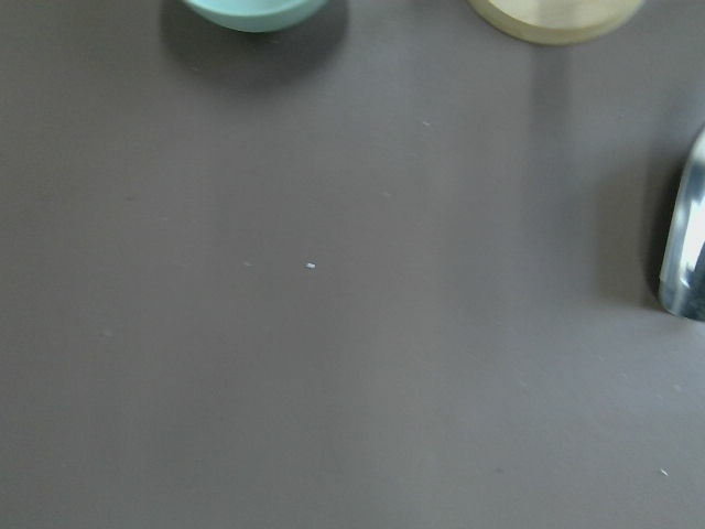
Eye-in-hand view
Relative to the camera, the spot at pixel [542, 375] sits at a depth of 33.8 cm.
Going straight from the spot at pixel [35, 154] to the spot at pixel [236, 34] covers 16.5 cm.
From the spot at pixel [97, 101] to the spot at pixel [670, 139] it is 40.4 cm.
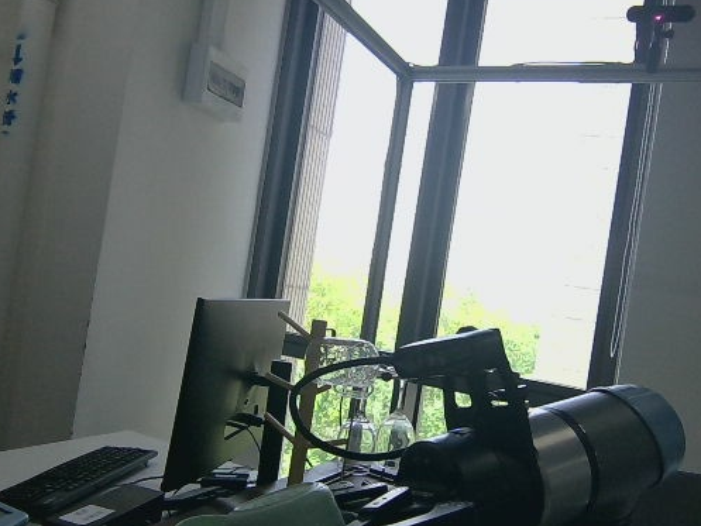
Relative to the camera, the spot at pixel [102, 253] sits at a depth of 230.5 cm.
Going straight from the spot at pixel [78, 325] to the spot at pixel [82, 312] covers 4.7 cm.
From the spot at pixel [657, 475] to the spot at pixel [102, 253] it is 215.5 cm.
